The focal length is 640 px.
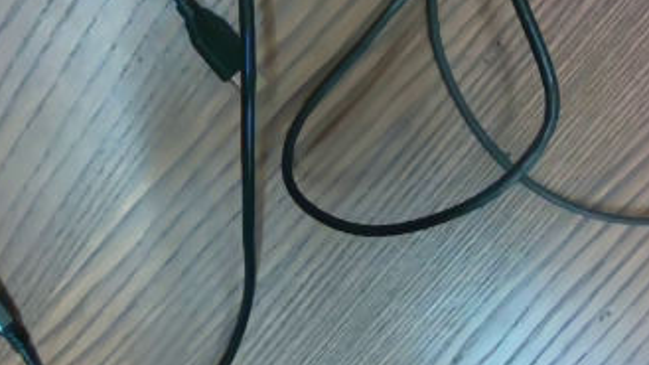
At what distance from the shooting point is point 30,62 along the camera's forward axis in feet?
0.859

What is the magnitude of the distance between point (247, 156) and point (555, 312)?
16.9 centimetres

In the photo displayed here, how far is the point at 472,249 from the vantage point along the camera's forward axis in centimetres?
30.7

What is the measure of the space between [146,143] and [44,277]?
3.11 inches

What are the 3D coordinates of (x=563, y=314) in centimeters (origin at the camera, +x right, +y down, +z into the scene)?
(11.6, 6.5, 32.1)

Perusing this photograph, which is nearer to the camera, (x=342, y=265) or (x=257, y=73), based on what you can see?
(x=257, y=73)

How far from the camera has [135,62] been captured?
0.879 feet

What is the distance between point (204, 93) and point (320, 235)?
0.083m

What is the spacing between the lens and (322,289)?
0.301 m

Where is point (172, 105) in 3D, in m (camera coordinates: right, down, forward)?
(-0.066, -0.033, 0.274)

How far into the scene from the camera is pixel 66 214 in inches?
10.91

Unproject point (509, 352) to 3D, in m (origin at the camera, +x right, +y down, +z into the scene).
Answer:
(0.091, 0.084, 0.321)

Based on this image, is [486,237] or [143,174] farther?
[486,237]

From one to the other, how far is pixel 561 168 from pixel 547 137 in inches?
0.91

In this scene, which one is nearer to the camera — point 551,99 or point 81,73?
point 81,73

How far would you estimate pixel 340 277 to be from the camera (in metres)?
0.301

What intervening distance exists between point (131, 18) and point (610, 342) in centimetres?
27.5

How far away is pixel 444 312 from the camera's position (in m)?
0.312

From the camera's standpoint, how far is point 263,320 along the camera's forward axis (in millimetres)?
300

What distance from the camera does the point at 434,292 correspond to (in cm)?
30.9

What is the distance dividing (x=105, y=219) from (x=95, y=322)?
0.050 metres
